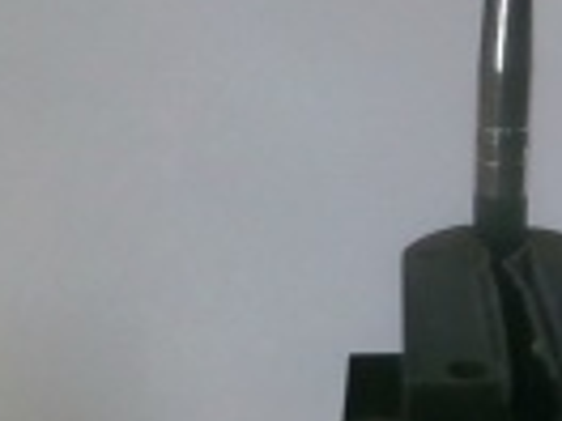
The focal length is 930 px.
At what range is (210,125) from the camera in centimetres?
37.7

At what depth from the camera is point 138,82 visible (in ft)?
1.361

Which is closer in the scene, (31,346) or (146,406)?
(146,406)

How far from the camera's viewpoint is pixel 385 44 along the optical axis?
15.53 inches

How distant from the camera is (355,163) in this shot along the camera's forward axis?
0.339 meters

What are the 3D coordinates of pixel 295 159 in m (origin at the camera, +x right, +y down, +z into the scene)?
(0.007, -0.019, 0.349)

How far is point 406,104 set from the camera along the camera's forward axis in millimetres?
359

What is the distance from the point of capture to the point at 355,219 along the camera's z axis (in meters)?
0.317

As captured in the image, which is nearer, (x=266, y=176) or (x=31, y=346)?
(x=31, y=346)

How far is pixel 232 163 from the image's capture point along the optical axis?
356mm

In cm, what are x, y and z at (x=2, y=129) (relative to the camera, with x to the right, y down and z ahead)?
(-11.4, -3.3, 40.9)

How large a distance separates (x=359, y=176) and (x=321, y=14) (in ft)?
0.397

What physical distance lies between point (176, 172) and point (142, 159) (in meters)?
0.019

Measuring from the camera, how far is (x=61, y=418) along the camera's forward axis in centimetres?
28.0

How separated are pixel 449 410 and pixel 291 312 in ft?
0.725

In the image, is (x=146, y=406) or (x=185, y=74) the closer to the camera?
(x=146, y=406)

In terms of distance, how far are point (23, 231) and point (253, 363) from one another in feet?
0.390
